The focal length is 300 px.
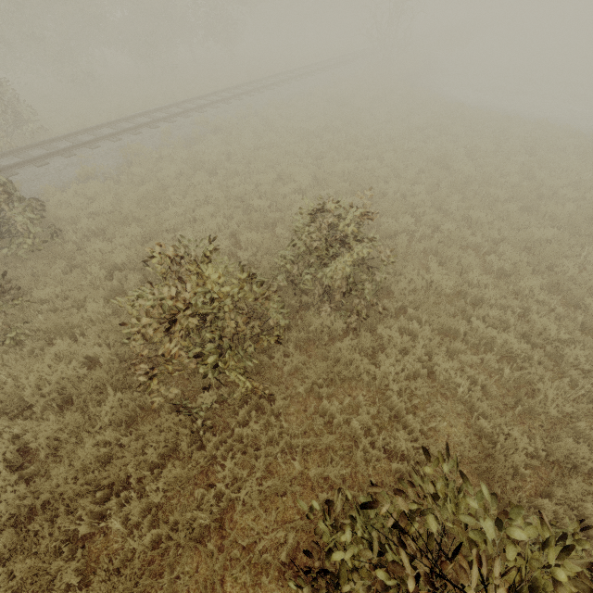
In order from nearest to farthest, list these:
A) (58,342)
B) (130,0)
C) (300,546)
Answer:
(300,546)
(58,342)
(130,0)

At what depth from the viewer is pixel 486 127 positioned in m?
15.1

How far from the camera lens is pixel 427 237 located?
27.9 feet

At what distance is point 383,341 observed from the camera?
5570 mm

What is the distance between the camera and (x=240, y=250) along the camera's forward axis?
8.37 metres

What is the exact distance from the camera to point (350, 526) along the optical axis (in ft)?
8.22

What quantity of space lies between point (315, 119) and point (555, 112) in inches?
575

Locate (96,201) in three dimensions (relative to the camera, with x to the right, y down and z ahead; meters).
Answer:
(-6.34, -3.02, 9.41)

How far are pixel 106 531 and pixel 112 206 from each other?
27.6 feet

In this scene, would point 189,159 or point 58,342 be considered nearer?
point 58,342

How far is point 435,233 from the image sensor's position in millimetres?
8727

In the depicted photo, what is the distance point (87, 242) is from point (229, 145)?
730cm

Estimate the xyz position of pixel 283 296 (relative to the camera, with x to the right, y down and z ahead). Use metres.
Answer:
(-0.30, -0.01, 6.59)

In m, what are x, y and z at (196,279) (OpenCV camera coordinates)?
(-1.48, -0.25, 4.41)

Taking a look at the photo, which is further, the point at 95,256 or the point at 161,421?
the point at 95,256

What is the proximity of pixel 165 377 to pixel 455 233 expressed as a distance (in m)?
7.69

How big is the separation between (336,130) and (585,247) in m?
11.3

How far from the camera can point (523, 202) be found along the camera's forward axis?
957 cm

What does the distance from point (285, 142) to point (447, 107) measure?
9.91 metres

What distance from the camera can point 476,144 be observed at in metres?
12.1

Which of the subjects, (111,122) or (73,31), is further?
(73,31)

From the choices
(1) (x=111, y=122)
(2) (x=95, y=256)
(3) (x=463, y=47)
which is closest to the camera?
(2) (x=95, y=256)

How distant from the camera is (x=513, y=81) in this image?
77.2 ft
